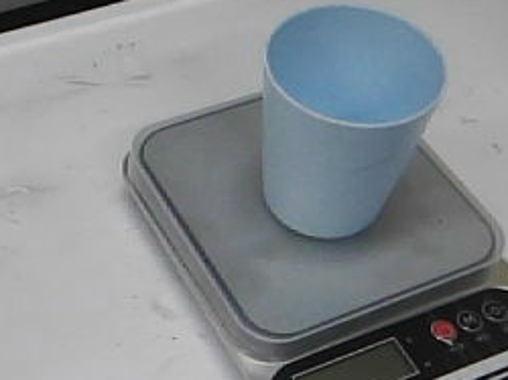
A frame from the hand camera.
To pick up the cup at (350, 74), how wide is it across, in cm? 6.7cm.
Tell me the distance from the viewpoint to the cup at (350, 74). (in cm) 45.1cm.
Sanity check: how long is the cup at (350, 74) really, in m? 0.099m.
